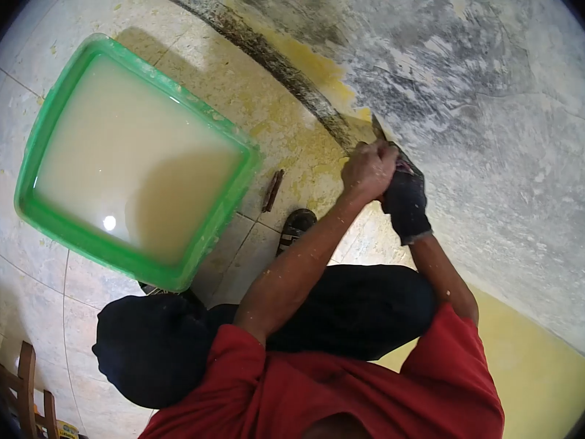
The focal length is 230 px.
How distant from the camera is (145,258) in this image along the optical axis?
0.342 m

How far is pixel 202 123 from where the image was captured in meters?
0.324

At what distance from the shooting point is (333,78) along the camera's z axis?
330mm

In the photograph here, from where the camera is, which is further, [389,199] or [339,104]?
[339,104]

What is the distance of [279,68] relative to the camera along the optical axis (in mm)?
380

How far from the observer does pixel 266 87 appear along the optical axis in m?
0.426

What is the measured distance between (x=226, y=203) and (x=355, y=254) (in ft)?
1.979

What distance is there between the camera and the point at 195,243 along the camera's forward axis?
0.386m

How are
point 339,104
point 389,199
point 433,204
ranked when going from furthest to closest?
1. point 433,204
2. point 339,104
3. point 389,199

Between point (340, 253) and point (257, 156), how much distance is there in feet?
1.741

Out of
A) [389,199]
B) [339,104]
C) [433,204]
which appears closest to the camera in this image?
[389,199]

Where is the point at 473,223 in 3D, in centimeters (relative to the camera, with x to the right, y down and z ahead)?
(46.3, 1.0, 43.5)

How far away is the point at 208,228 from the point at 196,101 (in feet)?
0.706

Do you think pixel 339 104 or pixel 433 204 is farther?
pixel 433 204

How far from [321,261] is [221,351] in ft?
0.575

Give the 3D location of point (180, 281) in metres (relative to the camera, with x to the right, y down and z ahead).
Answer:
(-0.203, 0.113, 0.360)

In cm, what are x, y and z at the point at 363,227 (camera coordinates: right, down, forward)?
(26.1, 2.9, 79.9)

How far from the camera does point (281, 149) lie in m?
0.510

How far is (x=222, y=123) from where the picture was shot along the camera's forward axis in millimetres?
299

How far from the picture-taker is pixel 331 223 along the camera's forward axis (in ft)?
0.974

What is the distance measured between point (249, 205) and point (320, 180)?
21.2 centimetres

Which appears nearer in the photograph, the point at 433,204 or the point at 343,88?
the point at 343,88

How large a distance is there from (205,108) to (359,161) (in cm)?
24.3
